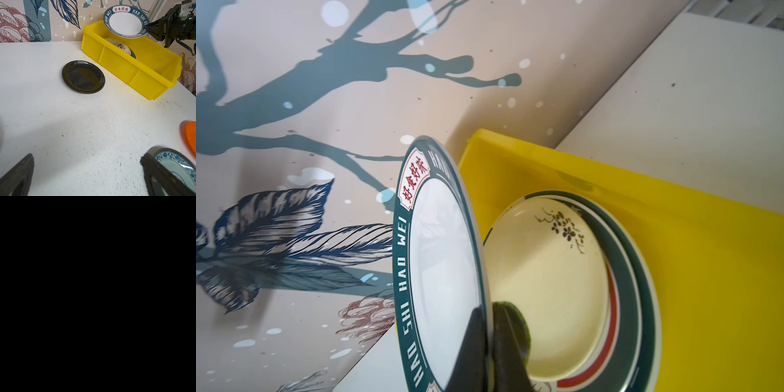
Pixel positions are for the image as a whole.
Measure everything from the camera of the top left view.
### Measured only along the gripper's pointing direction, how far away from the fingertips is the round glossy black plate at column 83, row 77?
Estimated 315 millimeters.

